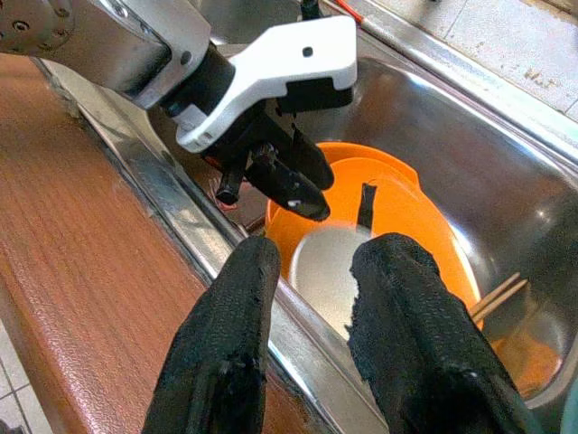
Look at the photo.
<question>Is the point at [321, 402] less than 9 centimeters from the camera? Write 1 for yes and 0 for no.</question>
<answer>0</answer>
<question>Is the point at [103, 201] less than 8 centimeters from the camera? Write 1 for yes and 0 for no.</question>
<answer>0</answer>
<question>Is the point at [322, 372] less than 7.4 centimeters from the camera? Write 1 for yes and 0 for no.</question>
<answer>0</answer>
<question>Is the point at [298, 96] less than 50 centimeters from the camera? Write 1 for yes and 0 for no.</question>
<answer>1</answer>
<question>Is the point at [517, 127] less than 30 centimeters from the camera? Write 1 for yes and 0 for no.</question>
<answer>0</answer>
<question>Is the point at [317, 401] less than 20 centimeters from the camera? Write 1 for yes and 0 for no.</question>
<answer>1</answer>
